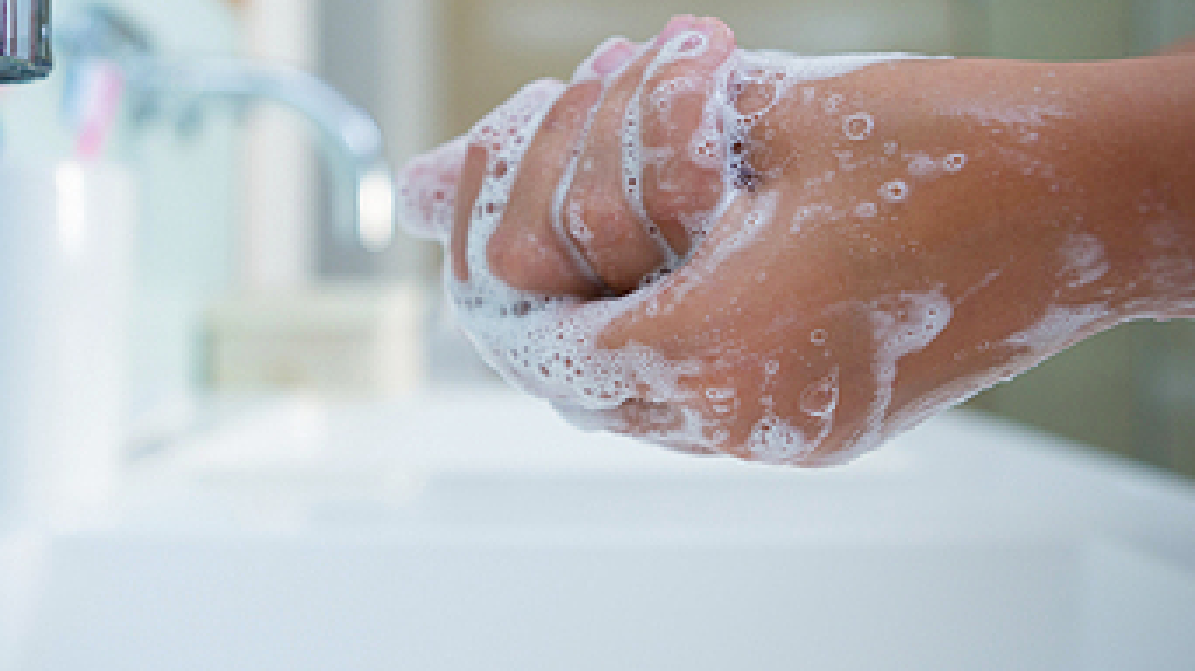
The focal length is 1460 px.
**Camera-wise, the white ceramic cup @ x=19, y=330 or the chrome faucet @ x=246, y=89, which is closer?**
The white ceramic cup

